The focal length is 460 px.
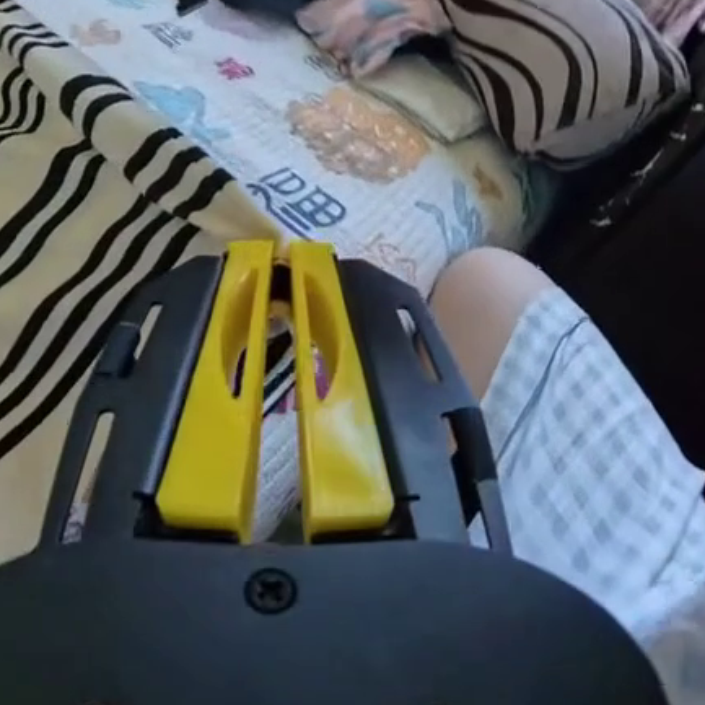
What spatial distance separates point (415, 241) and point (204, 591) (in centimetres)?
48.0

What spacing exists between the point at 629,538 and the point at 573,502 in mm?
44

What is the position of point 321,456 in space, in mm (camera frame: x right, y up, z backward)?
(-5, -17, -76)

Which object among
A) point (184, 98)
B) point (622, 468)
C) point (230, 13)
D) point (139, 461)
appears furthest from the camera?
point (230, 13)

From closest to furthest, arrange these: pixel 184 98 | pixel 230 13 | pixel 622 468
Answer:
pixel 622 468, pixel 184 98, pixel 230 13

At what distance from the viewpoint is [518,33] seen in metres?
0.553

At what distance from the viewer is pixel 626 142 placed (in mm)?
623

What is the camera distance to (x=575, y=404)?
1.081ft

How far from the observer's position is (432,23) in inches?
24.14

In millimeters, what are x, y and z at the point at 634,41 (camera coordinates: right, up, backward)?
(461, 436, -529)

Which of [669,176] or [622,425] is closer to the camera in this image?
[622,425]

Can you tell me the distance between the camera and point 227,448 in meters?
0.075

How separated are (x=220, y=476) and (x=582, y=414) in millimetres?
316

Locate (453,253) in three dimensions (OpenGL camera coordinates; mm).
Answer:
(121, 112, -527)

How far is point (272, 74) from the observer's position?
558 mm

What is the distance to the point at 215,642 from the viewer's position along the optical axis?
49 millimetres

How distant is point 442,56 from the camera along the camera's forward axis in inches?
28.07

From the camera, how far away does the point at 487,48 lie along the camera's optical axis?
1.954ft

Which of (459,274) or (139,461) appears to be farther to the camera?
(459,274)

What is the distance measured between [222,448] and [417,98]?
71.5cm

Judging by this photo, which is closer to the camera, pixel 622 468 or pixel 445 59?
pixel 622 468

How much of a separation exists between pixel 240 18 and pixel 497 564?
0.814 m

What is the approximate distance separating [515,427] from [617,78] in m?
0.551
